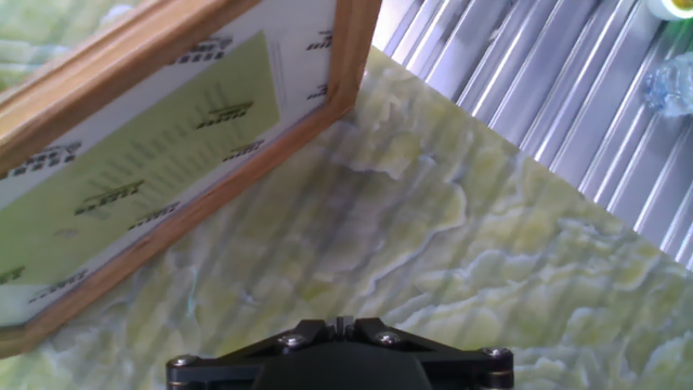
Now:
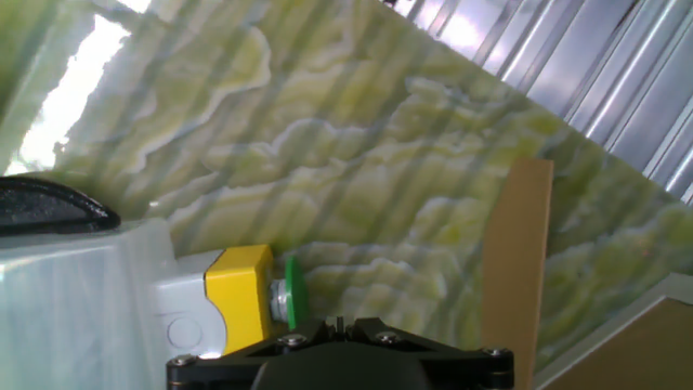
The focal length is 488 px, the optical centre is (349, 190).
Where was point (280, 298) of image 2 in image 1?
out of view
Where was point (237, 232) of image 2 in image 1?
out of view
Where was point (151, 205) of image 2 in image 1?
out of view
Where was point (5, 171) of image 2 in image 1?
out of view
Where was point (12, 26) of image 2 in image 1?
out of view
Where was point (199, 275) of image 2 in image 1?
out of view
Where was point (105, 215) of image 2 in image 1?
out of view
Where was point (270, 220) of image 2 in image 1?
out of view
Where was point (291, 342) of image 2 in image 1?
on the gripper
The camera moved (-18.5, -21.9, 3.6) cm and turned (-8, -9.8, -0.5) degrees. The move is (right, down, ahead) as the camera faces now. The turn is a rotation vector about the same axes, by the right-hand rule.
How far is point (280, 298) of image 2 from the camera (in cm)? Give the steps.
Match in image 1: out of view, so can't triangulate
Depth ≈ 32.7 cm
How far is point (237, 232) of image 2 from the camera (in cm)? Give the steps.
Match in image 1: out of view, so can't triangulate
Depth ≈ 37.1 cm
